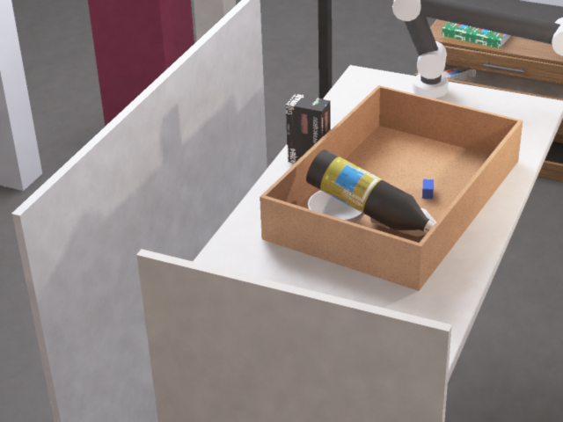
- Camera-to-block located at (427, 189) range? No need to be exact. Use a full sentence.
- The image puts the block located at (427, 189) at a depth of 9 feet.
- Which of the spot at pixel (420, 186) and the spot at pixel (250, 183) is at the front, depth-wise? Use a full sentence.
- Of the spot at pixel (250, 183) and the spot at pixel (420, 186), the one nearer the lens is the spot at pixel (420, 186).
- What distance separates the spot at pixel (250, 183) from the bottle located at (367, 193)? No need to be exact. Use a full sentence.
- The straight-line distance between the spot at pixel (250, 183) and the bottle located at (367, 193) is 4 feet.
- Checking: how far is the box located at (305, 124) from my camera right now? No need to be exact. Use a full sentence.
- The distance between the lens and the box located at (305, 124) is 9 feet.
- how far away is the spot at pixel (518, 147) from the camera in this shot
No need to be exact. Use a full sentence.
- From where the picture was taken, the spot at pixel (518, 147) is about 9 feet away.
